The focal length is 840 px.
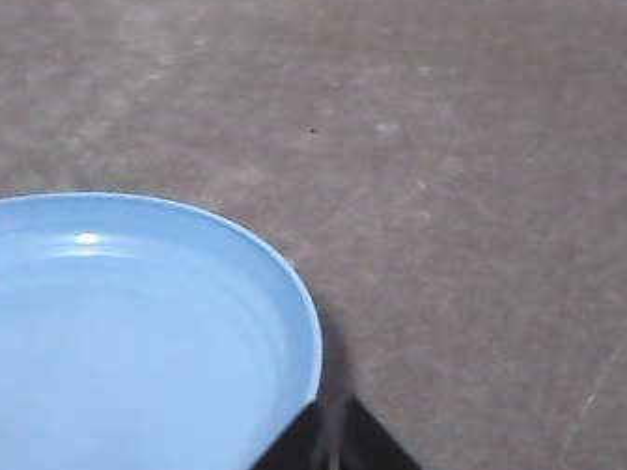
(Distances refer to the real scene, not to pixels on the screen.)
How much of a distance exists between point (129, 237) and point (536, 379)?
0.175 metres

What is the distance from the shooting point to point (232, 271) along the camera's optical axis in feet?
1.104

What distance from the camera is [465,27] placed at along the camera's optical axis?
584 mm

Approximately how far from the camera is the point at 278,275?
0.314 meters

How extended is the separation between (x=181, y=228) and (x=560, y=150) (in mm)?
208

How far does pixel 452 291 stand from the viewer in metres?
0.341

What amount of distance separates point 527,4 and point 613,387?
403 millimetres

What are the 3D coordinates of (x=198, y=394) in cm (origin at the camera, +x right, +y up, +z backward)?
(-4.0, -5.5, -29.2)

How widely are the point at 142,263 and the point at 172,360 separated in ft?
0.199

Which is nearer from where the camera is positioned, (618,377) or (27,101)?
(618,377)

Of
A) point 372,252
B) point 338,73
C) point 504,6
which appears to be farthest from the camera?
point 504,6

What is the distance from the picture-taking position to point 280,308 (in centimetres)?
31.1

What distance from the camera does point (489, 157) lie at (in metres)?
0.431

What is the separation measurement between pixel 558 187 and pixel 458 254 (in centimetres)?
7.9

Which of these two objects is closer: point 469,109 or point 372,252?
point 372,252

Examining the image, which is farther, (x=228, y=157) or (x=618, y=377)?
(x=228, y=157)

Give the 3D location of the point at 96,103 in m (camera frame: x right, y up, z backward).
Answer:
(-0.126, 0.076, -0.490)

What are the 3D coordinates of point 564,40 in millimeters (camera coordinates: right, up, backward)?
(169, 131, -562)

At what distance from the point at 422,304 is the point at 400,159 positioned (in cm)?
12.0

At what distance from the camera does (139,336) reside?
1.046 feet

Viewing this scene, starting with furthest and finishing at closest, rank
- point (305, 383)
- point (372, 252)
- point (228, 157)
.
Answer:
1. point (228, 157)
2. point (372, 252)
3. point (305, 383)

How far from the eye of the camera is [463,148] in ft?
1.447

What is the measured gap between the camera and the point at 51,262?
358mm
